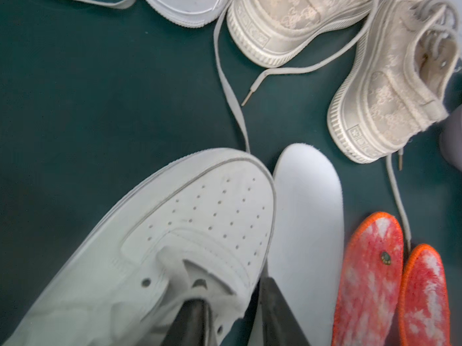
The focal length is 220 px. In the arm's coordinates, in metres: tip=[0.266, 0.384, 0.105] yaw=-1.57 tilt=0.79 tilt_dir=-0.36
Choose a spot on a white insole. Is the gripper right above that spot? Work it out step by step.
White insole: pixel (305, 213)
Where the gripper would land: (238, 294)
Offset right in the picture ≈ 0.092 m
Offset up in the picture ≈ 0.040 m
Picture right, in the arm's axes = (cos(yaw), sin(yaw)) = (cos(-1.57), sin(-1.57)) = (0.001, -1.000)
Picture up, in the arm's axes = (-sin(yaw), cos(yaw)) = (1.000, 0.001)
Move = offset right × picture right + offset up × picture up = 0.092 × (0.001, -1.000) + 0.040 × (1.000, 0.001) = (0.040, -0.092) m
Target = tip + move = (0.266, 0.384) + (0.040, -0.092) = (0.306, 0.292) m
Distance to move = √(0.040² + (-0.092)²) = 0.100 m
Lined up (within 0.02 m)? 0.100 ≥ 0.02, so no
